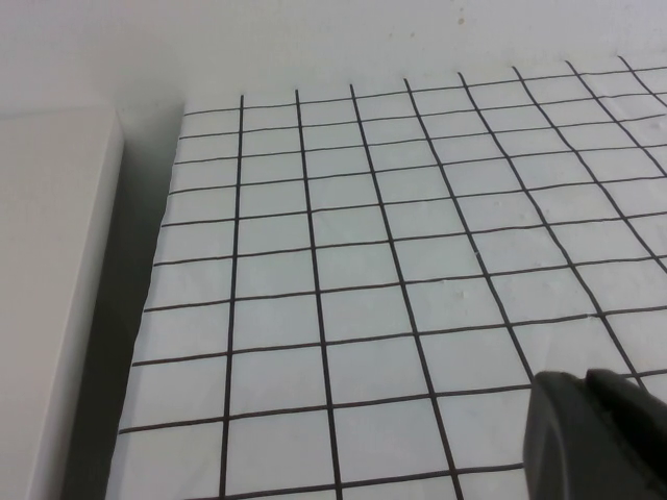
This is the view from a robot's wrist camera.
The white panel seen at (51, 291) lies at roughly 16.0 inches from the camera.
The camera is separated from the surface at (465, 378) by 12.7 inches.
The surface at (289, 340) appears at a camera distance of 13.9 inches.
